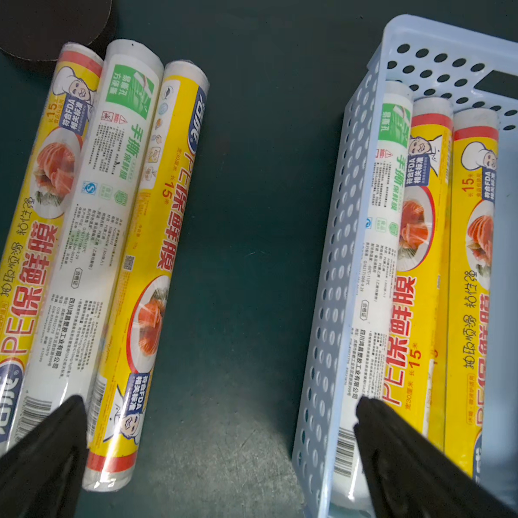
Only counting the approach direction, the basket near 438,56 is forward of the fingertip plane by 0.190 metres.
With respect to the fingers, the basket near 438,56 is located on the right.
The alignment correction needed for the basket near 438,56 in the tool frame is 0.157 metres to the right and 0.112 metres up.
